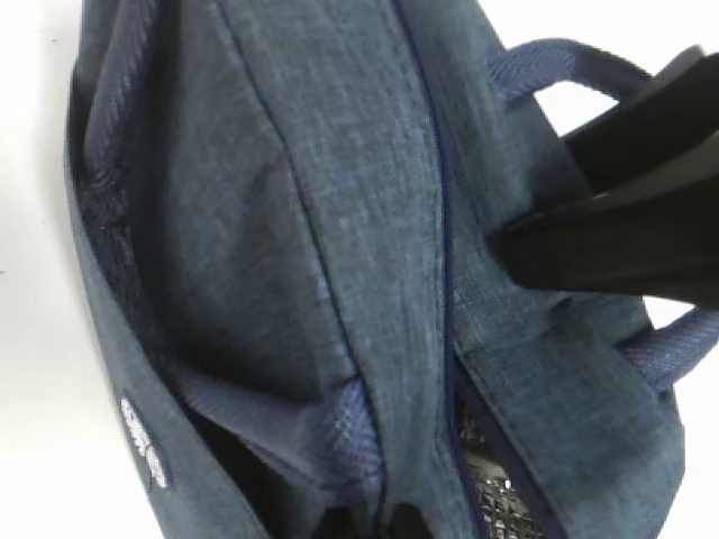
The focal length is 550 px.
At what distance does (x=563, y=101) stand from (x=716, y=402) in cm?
25.7

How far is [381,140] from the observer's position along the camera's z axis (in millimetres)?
145

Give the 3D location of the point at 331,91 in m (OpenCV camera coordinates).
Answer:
(-0.007, -0.042, 0.145)

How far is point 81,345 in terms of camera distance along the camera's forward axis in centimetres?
27.8

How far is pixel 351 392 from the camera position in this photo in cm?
13.3

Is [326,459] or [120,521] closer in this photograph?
[326,459]

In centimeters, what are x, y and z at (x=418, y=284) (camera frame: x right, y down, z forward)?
(1.5, 0.9, 14.3)

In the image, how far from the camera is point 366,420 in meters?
0.132

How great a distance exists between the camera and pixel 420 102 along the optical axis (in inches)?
5.92

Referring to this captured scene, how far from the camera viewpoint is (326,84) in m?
0.145

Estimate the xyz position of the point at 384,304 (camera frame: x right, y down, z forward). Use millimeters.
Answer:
(6, 13, 139)

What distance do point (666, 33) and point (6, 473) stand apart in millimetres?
594

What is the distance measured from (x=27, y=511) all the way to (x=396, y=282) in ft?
0.747

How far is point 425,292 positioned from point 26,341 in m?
0.222

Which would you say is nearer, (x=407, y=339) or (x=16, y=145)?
(x=407, y=339)

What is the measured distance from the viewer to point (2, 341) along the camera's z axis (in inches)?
10.52

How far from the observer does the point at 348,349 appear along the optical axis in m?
0.135

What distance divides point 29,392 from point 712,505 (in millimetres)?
445

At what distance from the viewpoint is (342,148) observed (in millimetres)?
142

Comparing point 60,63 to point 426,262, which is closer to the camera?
point 426,262

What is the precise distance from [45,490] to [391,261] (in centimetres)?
22.3
